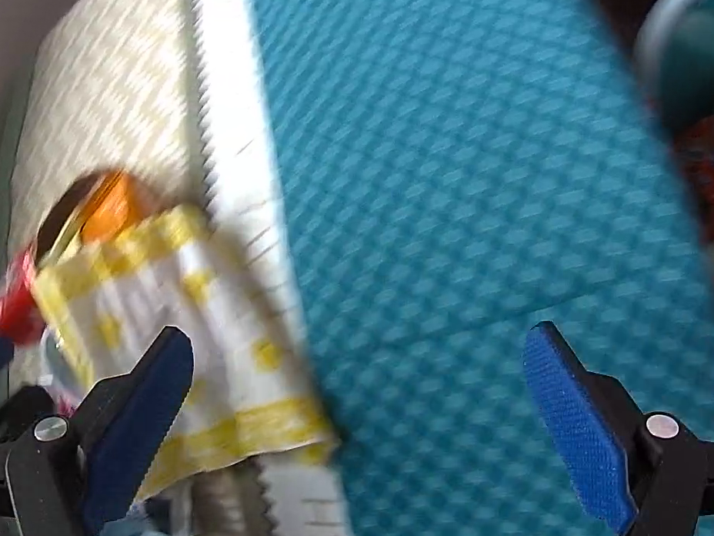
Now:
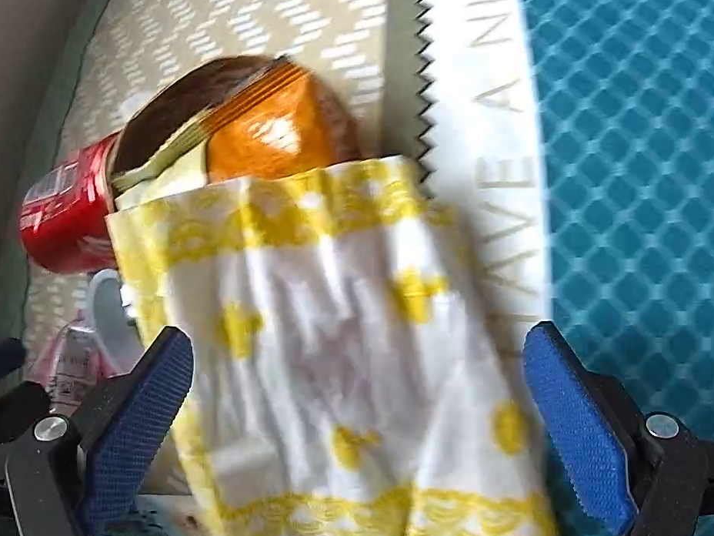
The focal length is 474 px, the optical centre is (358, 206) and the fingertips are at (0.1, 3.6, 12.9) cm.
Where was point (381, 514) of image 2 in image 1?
[222, 436]
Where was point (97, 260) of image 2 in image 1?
[42, 327]
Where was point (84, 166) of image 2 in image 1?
[20, 265]
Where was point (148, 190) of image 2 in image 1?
[53, 263]
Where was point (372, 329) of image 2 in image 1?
[178, 313]
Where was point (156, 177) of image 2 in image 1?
[59, 255]
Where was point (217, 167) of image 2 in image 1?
[87, 237]
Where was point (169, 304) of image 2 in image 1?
[71, 323]
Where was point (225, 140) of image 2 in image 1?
[91, 221]
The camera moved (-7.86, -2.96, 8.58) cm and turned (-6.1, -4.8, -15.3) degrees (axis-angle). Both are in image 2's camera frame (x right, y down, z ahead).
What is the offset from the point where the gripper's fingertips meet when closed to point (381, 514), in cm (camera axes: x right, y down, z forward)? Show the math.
In image 1: (222, 436)
Lens distortion: too large to triangulate
Depth by eye ≈ 12.8 cm
Right of the camera ≈ 0.7 cm
Down from the camera ≈ 9.8 cm
Offset = (right, down, depth) − fingertips = (0.7, 9.8, 12.8) − (0.1, 3.6, 12.9) = (0.6, 6.2, -0.1) cm
Between the fingers? no
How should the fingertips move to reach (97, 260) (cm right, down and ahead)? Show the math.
In image 1: (42, 327)
Lens distortion: large, but it mostly cancels out here
Without the rotation = (42, 327) rotated by (6.1, 4.8, 15.3) degrees = (87, 194)
Shift in y = 194 − 260 = -66 px
Pixels from centre = 194 − 206 = -12 px
Depth = (focal length × move down − pixels from centre × move ahead) ÷ shift = (474 × (-2.96) − (-12) × 8.58) ÷ (-66) = (-1403.04 − (-102.96)) ÷ (-66) = -1300.08 ÷ (-66) = 19.7 cm
Right of the camera ≈ -12.2 cm
Down from the camera ≈ 2.6 cm
Offset = (right, down, depth) − fingertips = (-12.2, 2.6, 19.7) − (0.1, 3.6, 12.9) = (-12.3, -1.0, 6.8) cm
Between the fingers? no
